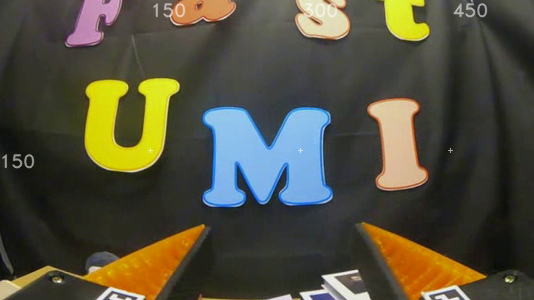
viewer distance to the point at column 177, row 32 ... 849 mm
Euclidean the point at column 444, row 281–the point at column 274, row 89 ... 768 mm
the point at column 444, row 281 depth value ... 89 mm
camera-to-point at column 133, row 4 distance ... 872 mm
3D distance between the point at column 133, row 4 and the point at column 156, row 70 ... 350 mm
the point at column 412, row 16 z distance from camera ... 814 mm
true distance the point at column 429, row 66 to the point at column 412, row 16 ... 220 mm
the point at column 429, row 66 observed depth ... 785 mm
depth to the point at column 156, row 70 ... 837 mm
